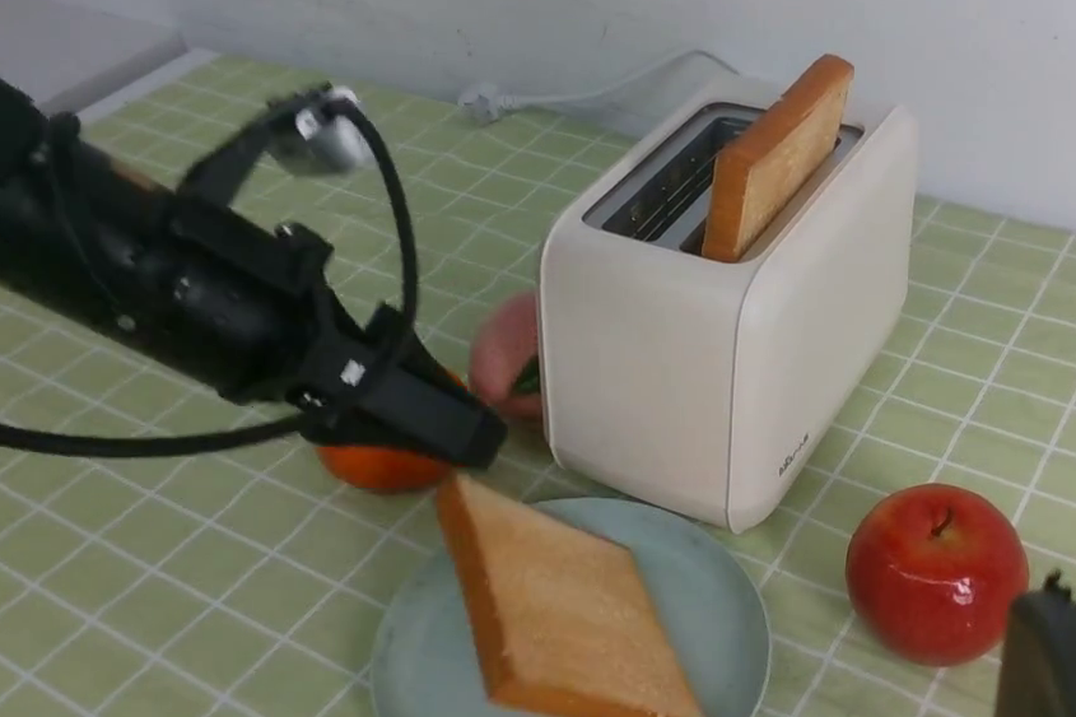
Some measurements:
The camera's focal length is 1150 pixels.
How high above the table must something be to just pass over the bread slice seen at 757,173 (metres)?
0.219m
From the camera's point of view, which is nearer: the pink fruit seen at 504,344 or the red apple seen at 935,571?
The red apple
